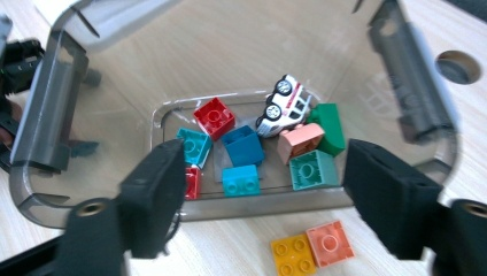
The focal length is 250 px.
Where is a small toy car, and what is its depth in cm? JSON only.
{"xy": [286, 104], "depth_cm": 23.7}
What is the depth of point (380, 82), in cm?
17.8
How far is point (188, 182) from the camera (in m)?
0.229
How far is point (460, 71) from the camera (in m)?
0.303
